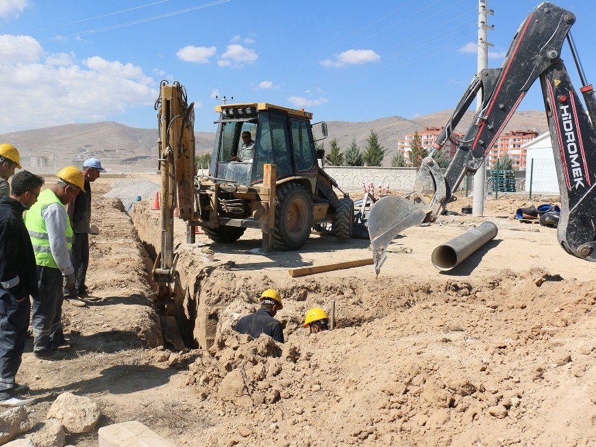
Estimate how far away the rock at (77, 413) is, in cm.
348.4
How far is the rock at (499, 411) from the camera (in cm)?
314.8
